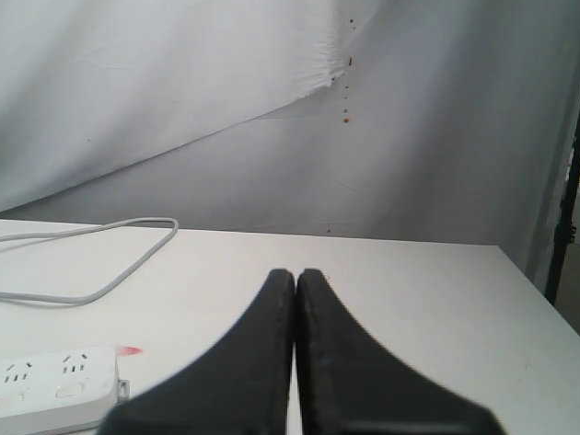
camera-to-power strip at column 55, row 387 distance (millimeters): 353
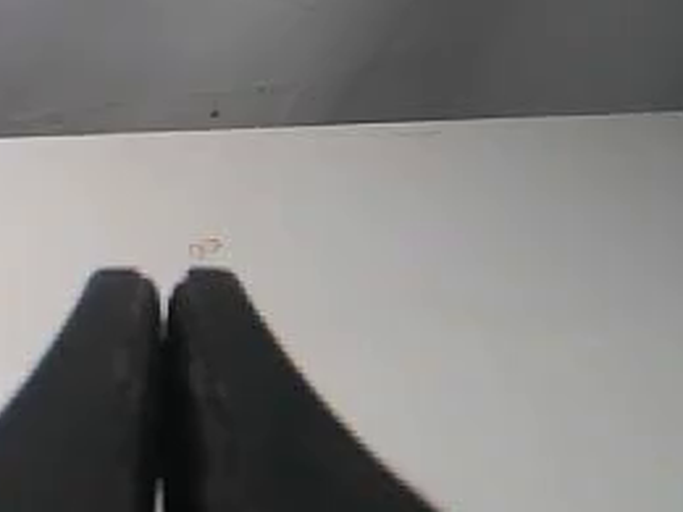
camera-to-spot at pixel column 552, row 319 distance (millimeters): 540
